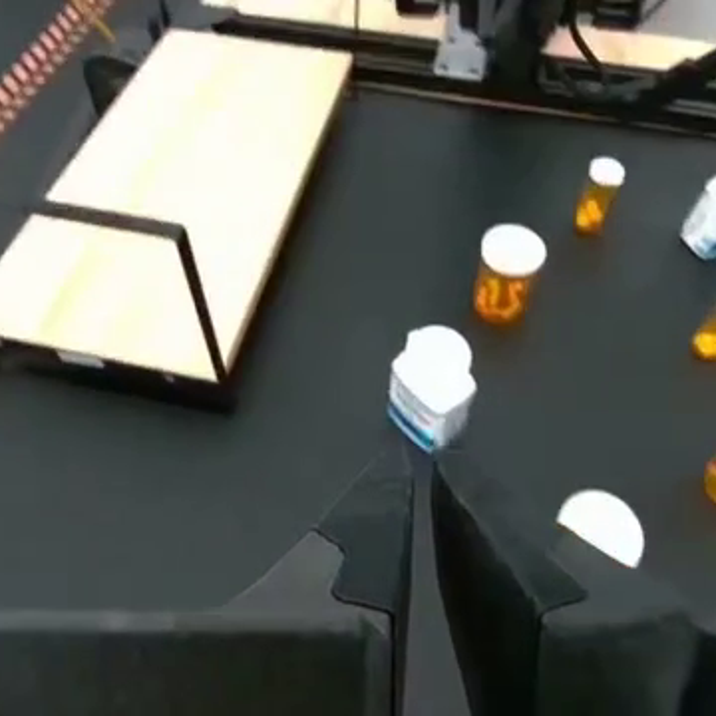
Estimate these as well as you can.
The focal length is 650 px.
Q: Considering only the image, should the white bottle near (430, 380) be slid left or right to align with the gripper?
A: left
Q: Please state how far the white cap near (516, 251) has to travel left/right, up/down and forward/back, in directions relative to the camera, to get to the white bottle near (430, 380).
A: 0.071 metres to the left, 0.092 metres down and 0.079 metres back
